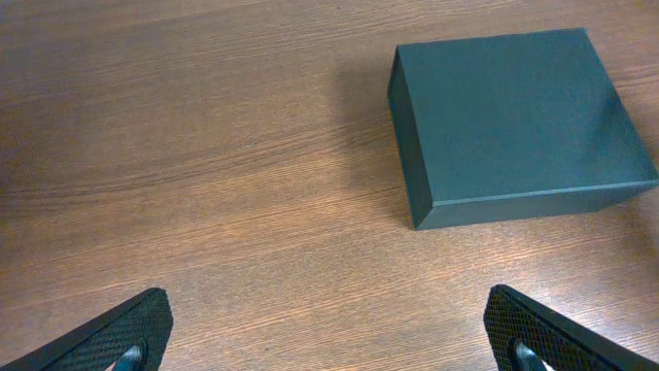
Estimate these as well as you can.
**Question:** Point (x=122, y=18) vs point (x=287, y=170), which is nearer the lens?
**Answer:** point (x=287, y=170)

**Question:** Point (x=446, y=281) vs point (x=95, y=63), which is nearer the lens?
**Answer:** point (x=446, y=281)

**Question:** Point (x=549, y=171) vs point (x=222, y=62), which is nearer the lens?
**Answer:** point (x=549, y=171)

**Question:** Please compute the straight-line distance between point (x=222, y=62) and point (x=446, y=281). [cm]
**Answer:** 39.5

**Question:** distance from camera to point (x=40, y=285), in cm?
**Answer:** 34.9

**Question:** In the actual world, point (x=95, y=63) is how far from point (x=122, y=18), in cm?
**Answer:** 8.7

